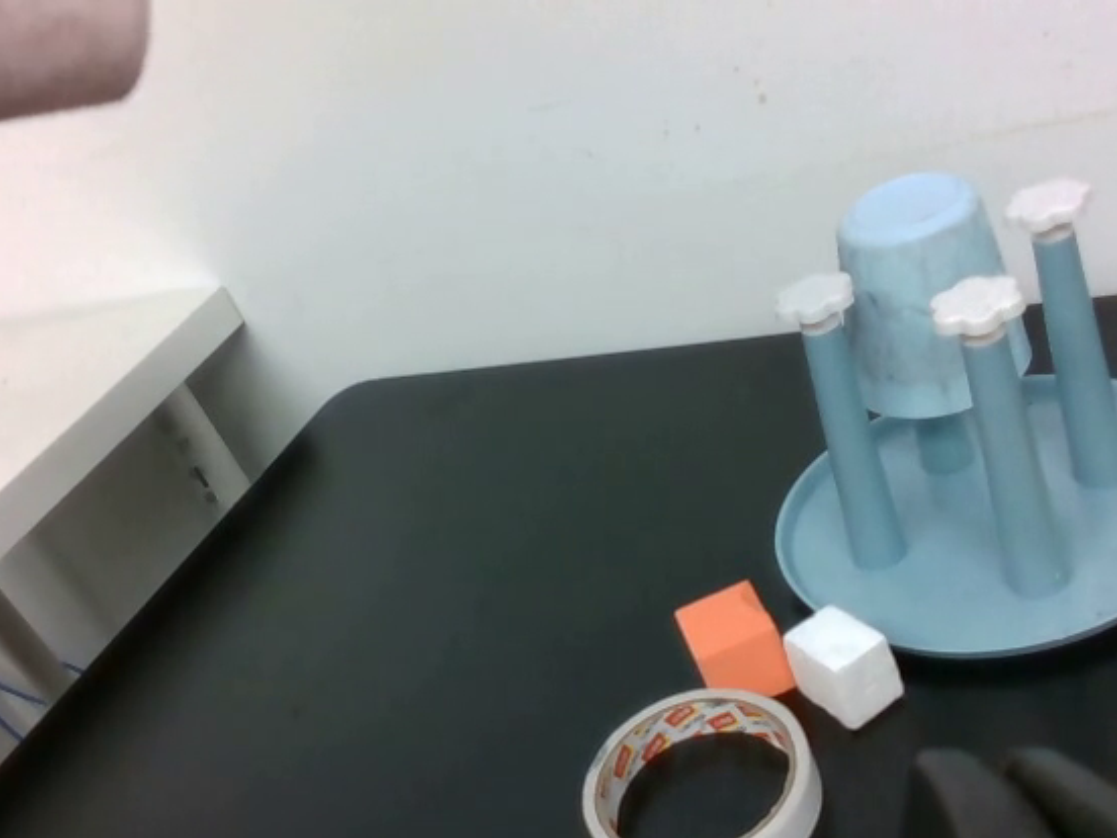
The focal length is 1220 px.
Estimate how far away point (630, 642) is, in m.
0.55
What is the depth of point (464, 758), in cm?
53.8
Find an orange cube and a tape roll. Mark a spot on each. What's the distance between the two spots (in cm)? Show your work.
Orange cube: pixel (739, 632), depth ≈ 48.0 cm
Tape roll: pixel (705, 792), depth ≈ 46.2 cm
Difference across the image ≈ 6.1 cm
Depth difference = 48.0 - 46.2 = 1.8 cm
Straight-line distance = sqrt(difference across the image^2 + depth difference^2) = sqrt(6.1^2 + 1.8^2) = 6.4 cm
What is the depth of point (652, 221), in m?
0.77
